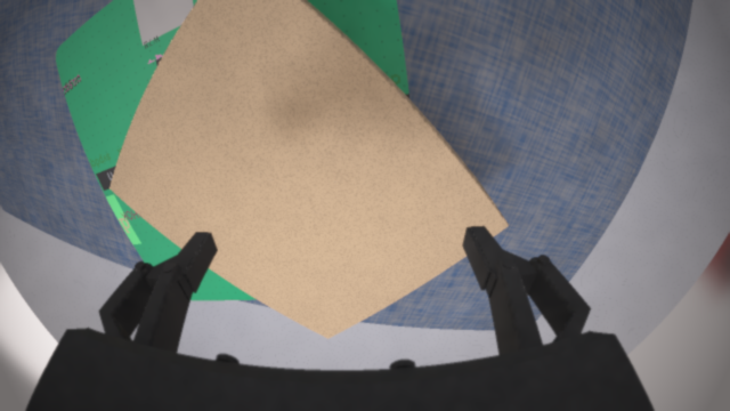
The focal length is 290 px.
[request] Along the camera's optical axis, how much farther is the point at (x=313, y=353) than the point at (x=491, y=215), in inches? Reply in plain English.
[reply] The point at (x=313, y=353) sits deeper in the scene than the point at (x=491, y=215), by 63 inches.
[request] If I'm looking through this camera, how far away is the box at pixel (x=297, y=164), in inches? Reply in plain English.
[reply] The camera depth at the box at pixel (x=297, y=164) is 6 inches.
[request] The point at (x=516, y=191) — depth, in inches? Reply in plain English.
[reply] From the viewpoint of this photo, the point at (x=516, y=191) is 10 inches away.
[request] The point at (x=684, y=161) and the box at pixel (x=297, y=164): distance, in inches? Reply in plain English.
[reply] The 3D distance between the point at (x=684, y=161) and the box at pixel (x=297, y=164) comes to 88 inches.
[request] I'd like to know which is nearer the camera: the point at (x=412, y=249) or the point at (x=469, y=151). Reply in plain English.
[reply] Looking at the point at (x=412, y=249) and the point at (x=469, y=151), the camera sits closer to the point at (x=412, y=249).
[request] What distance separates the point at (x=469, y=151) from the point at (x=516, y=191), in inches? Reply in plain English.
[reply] Going straight from the point at (x=469, y=151) to the point at (x=516, y=191) covers 3 inches.
